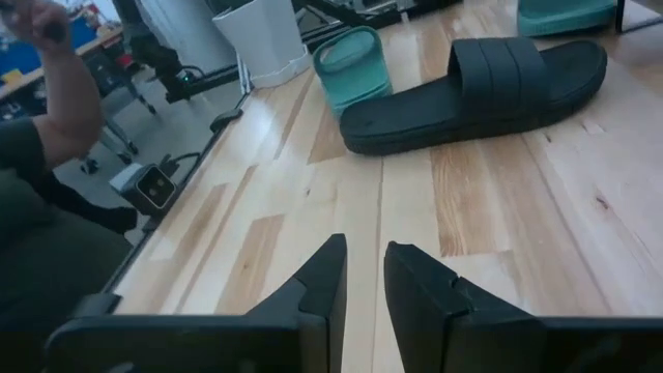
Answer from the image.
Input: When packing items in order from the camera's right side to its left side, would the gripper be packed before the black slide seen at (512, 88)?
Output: no
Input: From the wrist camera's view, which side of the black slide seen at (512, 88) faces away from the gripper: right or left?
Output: right
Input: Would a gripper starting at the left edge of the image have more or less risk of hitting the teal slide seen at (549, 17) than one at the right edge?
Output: less
